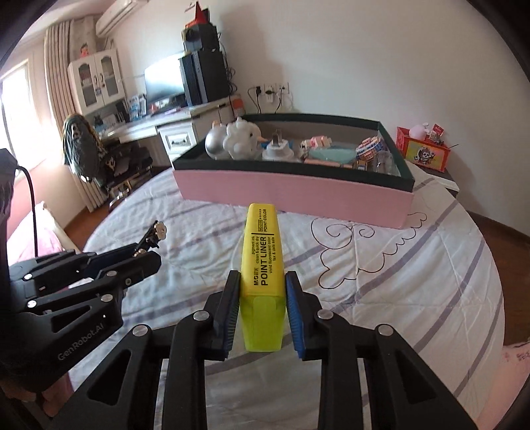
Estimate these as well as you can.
<question>What gripper opening do I need for the yellow highlighter located at x=263, y=245? A rough figure will do.</question>
<answer>1 inch.</answer>
<question>Nearer to camera: the red box located at x=422, y=154, or the clip located at x=156, y=232?
[1] the red box [2] the clip</question>
<answer>2</answer>
<question>ok so the pink box located at x=291, y=198 and the yellow highlighter located at x=263, y=245, which one is further away from the camera in this shot
[1] the pink box [2] the yellow highlighter</question>
<answer>1</answer>
